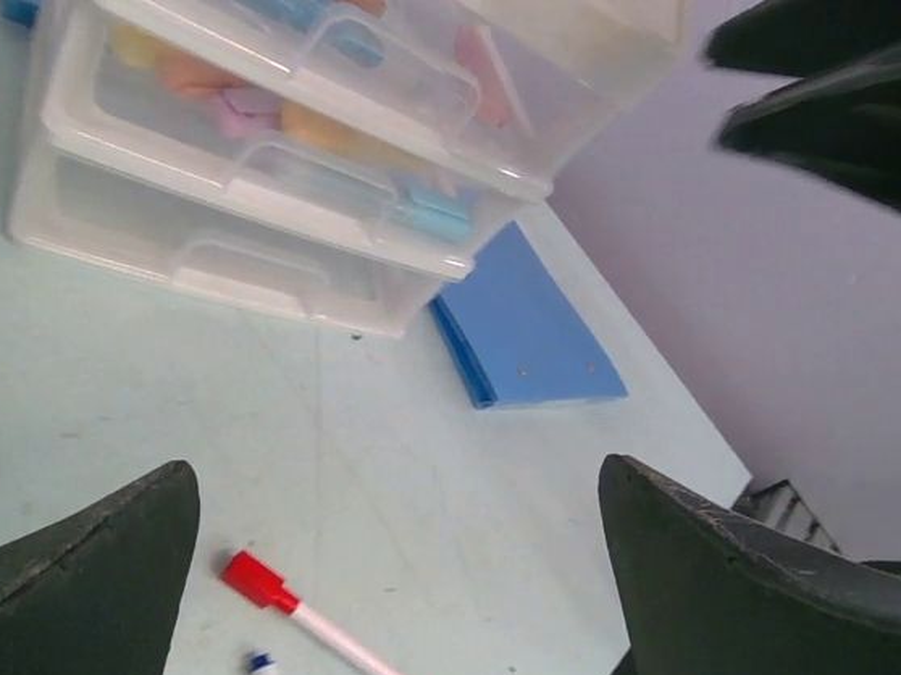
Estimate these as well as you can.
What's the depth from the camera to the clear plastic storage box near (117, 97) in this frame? roughly 29.1 cm
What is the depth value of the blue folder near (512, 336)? roughly 50.6 cm
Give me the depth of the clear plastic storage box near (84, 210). roughly 32.6 cm
